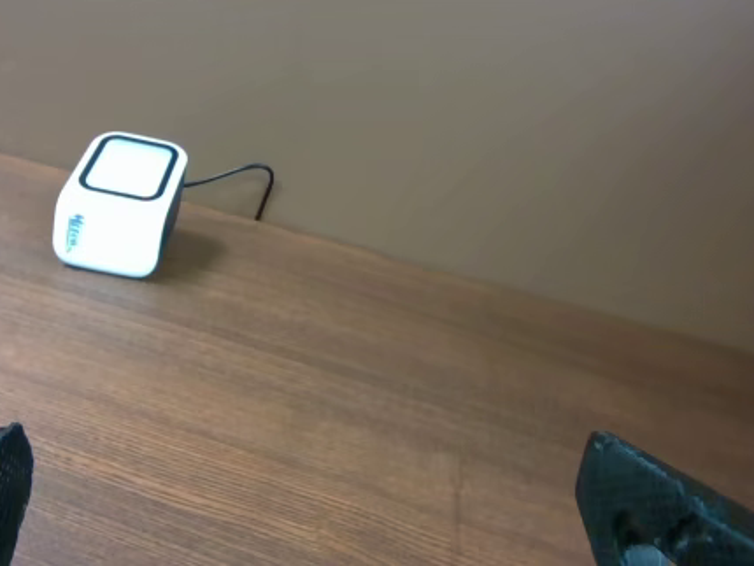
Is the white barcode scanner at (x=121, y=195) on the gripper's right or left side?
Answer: Left.
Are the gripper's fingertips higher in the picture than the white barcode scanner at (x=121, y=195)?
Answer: No.
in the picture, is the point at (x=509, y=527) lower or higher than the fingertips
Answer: Lower.
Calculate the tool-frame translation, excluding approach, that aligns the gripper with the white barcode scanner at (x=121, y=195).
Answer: Left: 15.4 centimeters and down: 8.3 centimeters.
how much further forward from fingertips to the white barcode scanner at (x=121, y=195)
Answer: 37.3 centimeters.
